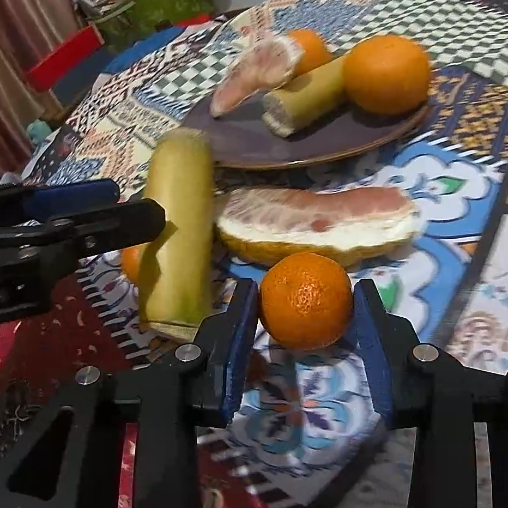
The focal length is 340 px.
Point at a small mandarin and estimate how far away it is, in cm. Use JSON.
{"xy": [307, 299], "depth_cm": 11.2}
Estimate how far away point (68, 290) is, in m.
0.180
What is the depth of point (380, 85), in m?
0.203
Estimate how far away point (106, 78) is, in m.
0.858
